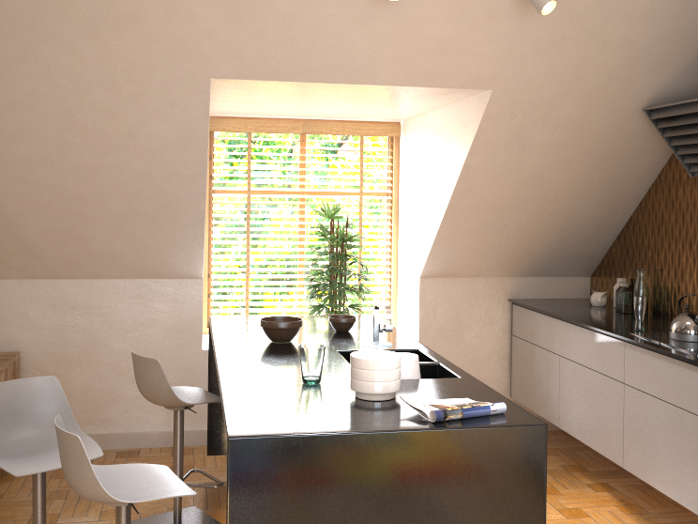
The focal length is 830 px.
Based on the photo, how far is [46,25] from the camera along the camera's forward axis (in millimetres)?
3653

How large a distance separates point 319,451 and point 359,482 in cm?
16

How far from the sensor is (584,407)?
475 centimetres

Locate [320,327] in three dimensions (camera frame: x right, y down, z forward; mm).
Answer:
(-154, 349, 4527)

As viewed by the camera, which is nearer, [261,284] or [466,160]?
[466,160]

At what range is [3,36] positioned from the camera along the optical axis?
368 centimetres

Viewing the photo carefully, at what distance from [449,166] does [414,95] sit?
2.04ft

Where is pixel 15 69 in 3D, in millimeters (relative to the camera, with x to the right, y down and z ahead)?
(-1561, -897, 3841)

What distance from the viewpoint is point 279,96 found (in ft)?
15.4

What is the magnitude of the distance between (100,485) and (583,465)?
3.41 meters

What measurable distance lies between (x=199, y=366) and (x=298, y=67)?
7.53 ft

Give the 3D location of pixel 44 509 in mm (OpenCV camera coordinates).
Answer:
(-1171, 947, 3282)

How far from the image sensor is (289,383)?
10.4 feet

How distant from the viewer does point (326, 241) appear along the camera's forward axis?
6.14m

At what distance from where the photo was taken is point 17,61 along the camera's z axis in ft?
12.5

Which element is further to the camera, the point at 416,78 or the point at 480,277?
the point at 480,277

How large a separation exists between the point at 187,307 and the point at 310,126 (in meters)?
1.60

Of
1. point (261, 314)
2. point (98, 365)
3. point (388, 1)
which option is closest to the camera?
point (388, 1)

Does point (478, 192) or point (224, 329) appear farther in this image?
point (478, 192)

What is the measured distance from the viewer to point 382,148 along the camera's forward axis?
6171 mm

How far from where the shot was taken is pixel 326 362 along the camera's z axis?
11.8ft

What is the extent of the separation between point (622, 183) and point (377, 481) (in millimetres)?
3177

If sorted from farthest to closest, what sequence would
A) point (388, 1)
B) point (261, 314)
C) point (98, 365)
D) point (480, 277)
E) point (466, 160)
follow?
point (261, 314)
point (480, 277)
point (98, 365)
point (466, 160)
point (388, 1)
